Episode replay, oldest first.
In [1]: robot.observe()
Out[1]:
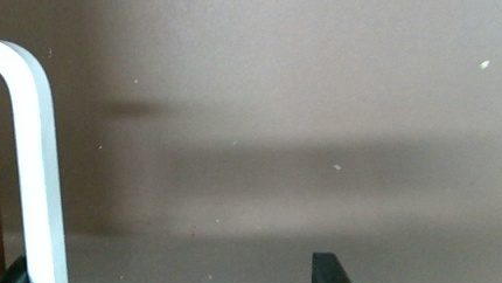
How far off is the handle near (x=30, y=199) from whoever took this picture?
13.3 centimetres

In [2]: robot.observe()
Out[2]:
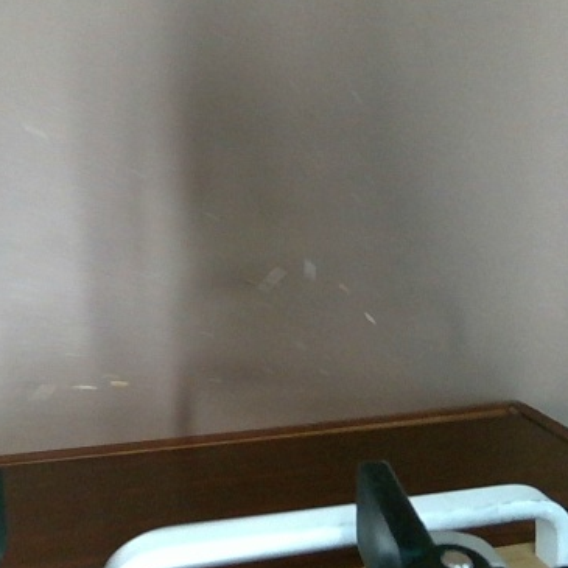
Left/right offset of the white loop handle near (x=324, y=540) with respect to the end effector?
right by 4.6 centimetres

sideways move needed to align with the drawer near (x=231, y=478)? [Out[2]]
right by 1.6 centimetres

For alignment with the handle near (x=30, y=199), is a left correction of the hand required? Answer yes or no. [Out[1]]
yes

